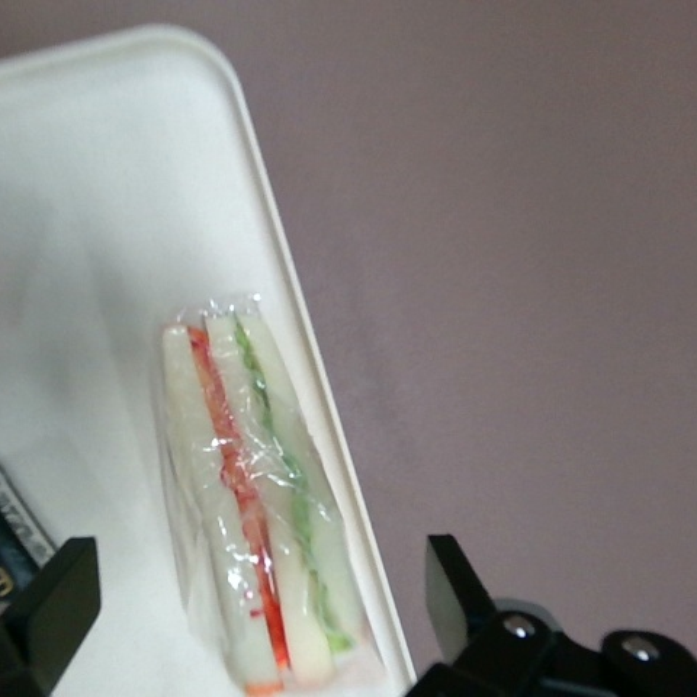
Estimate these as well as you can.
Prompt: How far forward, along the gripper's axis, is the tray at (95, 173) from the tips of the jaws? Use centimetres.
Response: 10.9 cm

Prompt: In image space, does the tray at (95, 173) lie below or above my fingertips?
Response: Above

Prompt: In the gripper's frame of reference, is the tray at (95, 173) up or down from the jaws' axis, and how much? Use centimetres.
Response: Up 11.9 cm

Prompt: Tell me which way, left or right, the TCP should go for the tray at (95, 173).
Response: Left

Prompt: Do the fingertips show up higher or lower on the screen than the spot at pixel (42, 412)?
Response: Lower

